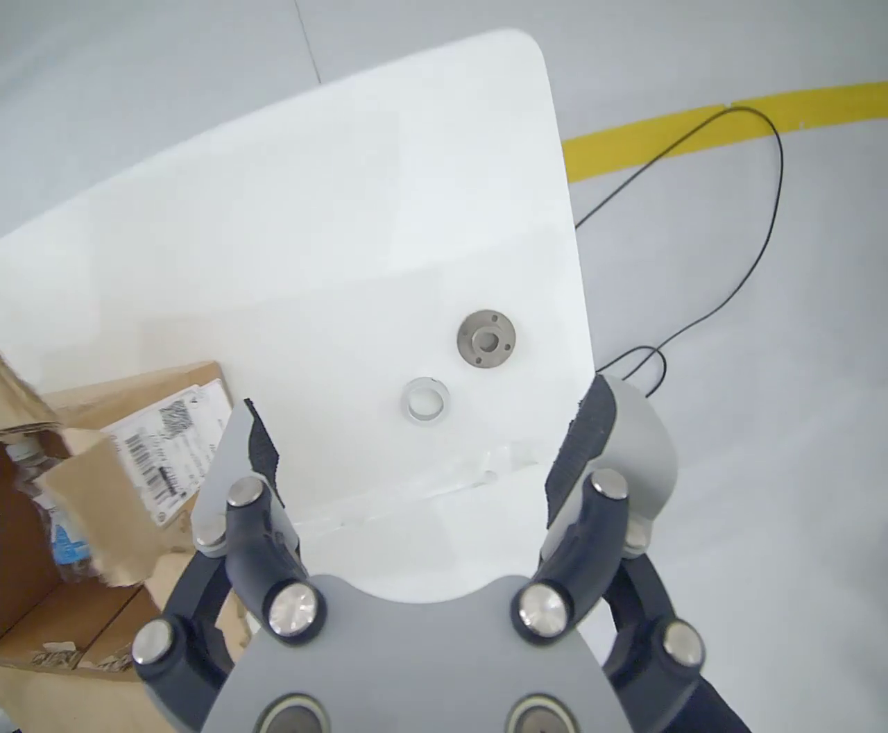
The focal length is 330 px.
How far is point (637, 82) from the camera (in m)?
0.762
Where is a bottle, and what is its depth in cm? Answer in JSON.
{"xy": [72, 556], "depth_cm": 34.6}
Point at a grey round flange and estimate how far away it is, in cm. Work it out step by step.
Position in the image: (485, 336)
Edges: (486, 309), (486, 368)
Span in pixels = 368 - 309 = 59 px
True span ≈ 5.6 cm
Depth = focal length · true span / span in pixels = 330 · 5.6 / 59 = 31.3 cm
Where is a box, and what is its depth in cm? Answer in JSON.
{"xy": [100, 614], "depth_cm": 32.5}
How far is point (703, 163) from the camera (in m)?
0.806
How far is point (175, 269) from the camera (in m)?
0.313
